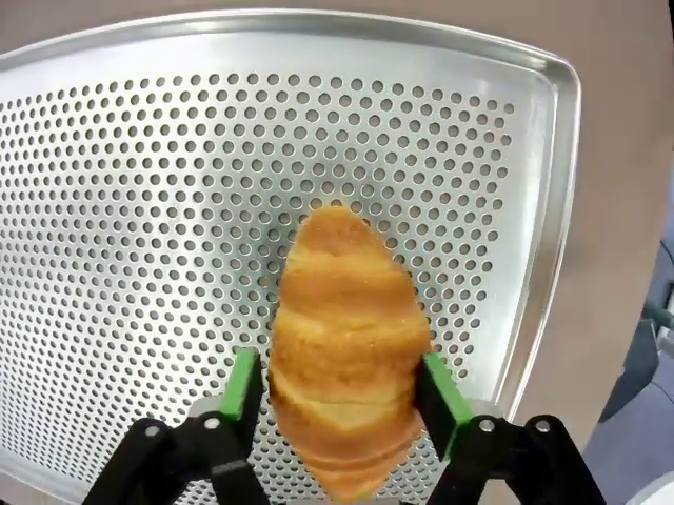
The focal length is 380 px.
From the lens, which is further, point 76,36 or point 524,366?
point 524,366

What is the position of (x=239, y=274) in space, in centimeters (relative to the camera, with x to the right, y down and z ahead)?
(-4.2, 0.6, 15.9)

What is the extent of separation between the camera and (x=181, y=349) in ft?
0.554

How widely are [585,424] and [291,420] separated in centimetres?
19.6

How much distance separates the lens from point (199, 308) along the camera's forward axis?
0.163 m

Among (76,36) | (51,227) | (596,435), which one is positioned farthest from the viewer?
(596,435)

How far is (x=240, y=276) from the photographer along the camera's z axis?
16.0 cm

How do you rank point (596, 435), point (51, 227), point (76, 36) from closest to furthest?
1. point (76, 36)
2. point (51, 227)
3. point (596, 435)

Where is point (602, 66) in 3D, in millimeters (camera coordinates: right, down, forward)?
(128, -94, 136)

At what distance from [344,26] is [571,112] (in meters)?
0.101

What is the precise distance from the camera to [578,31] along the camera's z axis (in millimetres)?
131

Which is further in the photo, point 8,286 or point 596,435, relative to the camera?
point 596,435

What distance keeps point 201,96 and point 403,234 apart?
0.333 feet

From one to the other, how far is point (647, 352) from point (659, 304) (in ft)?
2.243

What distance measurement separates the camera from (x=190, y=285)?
0.525 feet

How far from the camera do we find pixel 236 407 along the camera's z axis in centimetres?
10.3

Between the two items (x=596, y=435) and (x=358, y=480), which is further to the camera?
(x=596, y=435)

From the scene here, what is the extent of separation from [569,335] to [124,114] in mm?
241

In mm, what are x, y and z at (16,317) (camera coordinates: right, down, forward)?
(-188, 34, 164)

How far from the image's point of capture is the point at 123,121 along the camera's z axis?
0.139m

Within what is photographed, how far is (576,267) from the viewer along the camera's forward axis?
0.163m

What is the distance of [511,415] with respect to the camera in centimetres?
17.5

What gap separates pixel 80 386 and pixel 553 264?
25.7 cm
